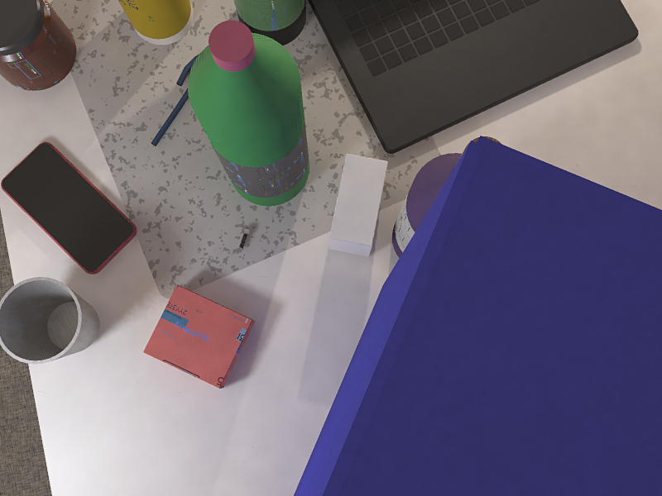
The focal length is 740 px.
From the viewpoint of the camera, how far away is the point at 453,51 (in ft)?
2.666

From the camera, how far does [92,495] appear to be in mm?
748

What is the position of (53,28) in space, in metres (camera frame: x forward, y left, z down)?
(0.752, 0.282, -0.223)

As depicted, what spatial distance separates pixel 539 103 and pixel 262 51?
15.71 inches

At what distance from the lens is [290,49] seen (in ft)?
2.710

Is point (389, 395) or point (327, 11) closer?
point (389, 395)

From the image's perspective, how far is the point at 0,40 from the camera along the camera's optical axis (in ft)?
2.359

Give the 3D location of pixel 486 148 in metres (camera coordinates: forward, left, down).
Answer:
(0.290, -0.061, -0.039)

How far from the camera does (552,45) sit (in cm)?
81.4

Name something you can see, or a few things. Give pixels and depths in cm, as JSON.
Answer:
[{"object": "cup", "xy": [45, 321], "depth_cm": 76.9}, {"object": "phone", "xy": [69, 207], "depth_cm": 78.8}, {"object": "box", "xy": [199, 336], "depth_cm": 74.6}]

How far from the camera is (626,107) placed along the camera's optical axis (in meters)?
0.815

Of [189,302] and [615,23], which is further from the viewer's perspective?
[615,23]

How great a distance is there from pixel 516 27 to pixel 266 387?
0.476 m

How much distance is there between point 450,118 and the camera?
2.625 ft

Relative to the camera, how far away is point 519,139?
2.654ft

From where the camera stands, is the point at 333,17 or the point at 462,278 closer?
the point at 462,278

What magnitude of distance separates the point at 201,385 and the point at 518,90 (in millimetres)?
463

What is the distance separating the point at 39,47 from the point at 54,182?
14.0cm
